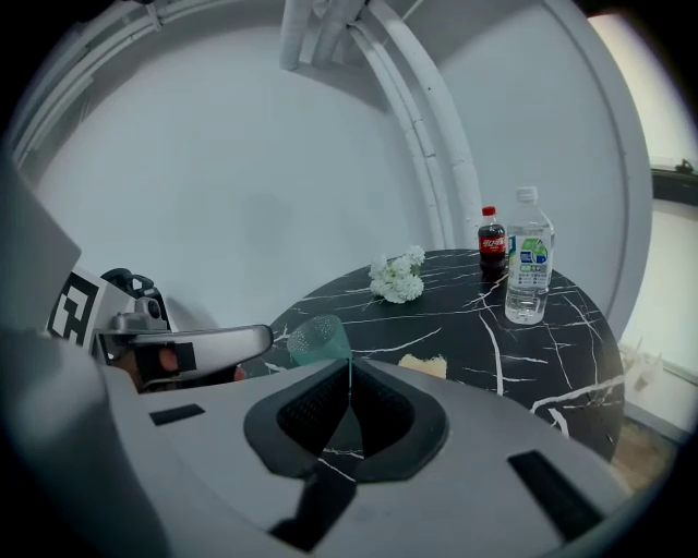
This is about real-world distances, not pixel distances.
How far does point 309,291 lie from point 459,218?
30.17 inches

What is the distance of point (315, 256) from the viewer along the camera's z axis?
2.691ft

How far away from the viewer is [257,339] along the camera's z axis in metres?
0.090

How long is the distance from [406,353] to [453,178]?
62.7 cm

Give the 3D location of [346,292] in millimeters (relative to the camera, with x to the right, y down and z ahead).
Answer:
(-16, 46, 539)

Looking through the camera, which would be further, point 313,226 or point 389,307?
point 313,226

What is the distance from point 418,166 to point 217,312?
116.4 centimetres

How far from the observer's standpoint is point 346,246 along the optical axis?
0.868 meters

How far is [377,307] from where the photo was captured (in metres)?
0.393

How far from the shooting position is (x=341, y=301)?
0.493 meters

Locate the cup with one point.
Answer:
(320, 340)

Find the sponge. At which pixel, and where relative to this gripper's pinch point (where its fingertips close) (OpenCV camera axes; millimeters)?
[426, 366], offset (104, 60, 80)

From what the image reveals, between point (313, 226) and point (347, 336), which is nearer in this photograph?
point (347, 336)

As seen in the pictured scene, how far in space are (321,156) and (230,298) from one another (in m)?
0.840

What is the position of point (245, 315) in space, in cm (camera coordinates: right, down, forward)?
(-53.4, 18.7, 74.4)

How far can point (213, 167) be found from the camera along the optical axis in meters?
0.539

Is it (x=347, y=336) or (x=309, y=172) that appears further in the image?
(x=309, y=172)

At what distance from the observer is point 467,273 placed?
385 mm

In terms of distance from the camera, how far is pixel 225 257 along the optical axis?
65.8cm
